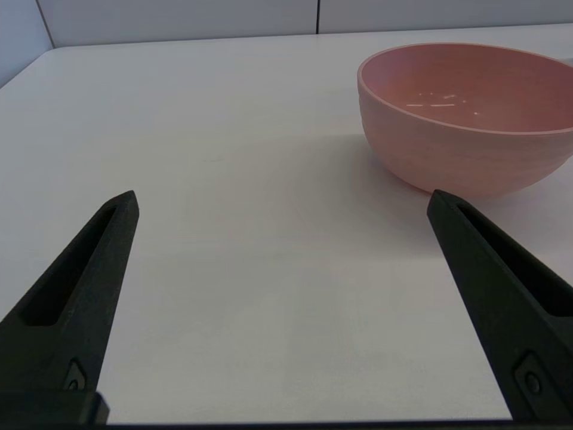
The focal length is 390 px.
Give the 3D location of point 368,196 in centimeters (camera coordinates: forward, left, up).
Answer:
(28.9, -6.0, 1.4)

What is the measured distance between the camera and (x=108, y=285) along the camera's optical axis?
0.090 metres

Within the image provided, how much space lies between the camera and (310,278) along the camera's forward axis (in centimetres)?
22.9

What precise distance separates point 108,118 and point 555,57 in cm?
54.7

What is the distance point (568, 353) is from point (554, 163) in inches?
7.83

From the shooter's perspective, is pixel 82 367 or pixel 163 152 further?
pixel 163 152

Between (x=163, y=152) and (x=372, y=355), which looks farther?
(x=163, y=152)

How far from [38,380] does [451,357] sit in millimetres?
184

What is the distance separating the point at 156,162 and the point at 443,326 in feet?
0.821

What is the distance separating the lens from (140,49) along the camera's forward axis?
557mm

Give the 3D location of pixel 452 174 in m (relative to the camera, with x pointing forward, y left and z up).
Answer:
(0.237, -0.098, 0.024)

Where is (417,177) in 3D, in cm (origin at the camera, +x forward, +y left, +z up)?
(25.9, -8.5, 2.4)

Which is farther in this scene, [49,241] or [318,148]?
[318,148]

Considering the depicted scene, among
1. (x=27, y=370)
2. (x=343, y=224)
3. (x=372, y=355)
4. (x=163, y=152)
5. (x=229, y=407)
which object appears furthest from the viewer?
(x=163, y=152)

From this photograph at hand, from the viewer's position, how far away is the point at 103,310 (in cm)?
8.5

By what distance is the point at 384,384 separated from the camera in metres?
0.180

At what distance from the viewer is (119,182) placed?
11.93 inches

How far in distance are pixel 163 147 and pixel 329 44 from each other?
0.329m

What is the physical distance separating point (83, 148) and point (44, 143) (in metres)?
0.045

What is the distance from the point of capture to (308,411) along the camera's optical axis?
0.558ft

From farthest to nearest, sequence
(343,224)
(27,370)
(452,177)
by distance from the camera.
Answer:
(343,224)
(452,177)
(27,370)

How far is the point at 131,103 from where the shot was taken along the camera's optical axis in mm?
414

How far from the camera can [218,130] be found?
36.6 cm
